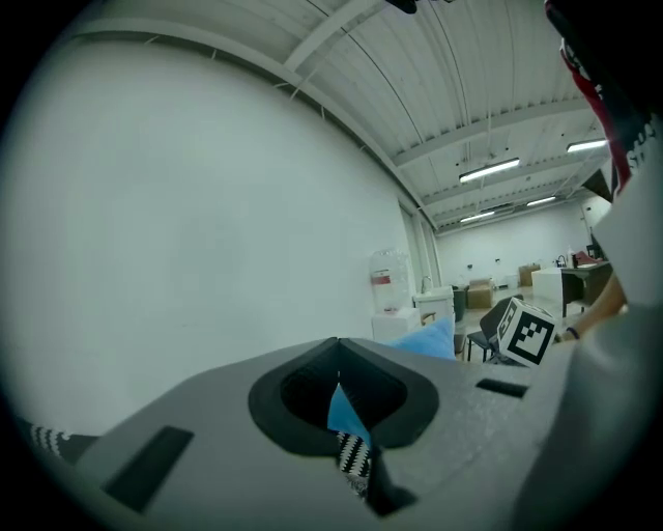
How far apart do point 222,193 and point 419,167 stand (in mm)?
2891

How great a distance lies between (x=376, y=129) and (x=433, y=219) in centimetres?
391.0

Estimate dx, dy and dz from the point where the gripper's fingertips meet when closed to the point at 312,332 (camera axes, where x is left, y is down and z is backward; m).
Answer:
(0.112, 0.286, -0.601)

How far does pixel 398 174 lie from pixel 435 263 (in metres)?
3.183

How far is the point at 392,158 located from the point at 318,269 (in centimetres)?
222.4

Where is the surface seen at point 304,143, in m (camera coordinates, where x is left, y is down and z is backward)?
(0.207, -0.819, -0.920)

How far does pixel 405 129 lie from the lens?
1.502 m

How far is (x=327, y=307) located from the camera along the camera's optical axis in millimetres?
815

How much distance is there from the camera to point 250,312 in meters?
0.527

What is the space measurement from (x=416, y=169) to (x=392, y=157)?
628 millimetres

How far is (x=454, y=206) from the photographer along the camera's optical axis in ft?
12.530

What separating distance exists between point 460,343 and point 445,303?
672mm

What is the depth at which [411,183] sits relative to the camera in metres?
2.709

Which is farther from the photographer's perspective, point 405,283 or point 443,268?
point 443,268

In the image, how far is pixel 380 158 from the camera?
5.947 feet

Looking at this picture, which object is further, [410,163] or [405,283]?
[410,163]

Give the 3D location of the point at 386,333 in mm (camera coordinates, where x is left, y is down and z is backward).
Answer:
(-369, 498, -1004)

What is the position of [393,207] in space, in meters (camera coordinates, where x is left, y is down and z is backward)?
(-0.799, -0.732, -1.979)

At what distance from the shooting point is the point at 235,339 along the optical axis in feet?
1.531

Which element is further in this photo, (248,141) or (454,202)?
(454,202)

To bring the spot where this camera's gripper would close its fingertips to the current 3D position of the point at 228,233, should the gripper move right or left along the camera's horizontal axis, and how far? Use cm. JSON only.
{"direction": "left", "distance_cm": 40.3}

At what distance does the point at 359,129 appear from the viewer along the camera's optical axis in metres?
1.347

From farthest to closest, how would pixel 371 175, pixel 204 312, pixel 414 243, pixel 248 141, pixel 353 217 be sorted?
pixel 414 243 > pixel 371 175 > pixel 353 217 > pixel 248 141 > pixel 204 312

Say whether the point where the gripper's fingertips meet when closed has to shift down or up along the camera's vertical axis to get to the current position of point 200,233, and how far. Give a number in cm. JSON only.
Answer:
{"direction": "up", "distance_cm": 15.1}

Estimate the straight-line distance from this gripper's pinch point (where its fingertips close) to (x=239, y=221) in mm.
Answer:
626

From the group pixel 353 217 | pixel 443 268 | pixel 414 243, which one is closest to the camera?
pixel 353 217

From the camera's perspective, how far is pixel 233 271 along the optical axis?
512mm
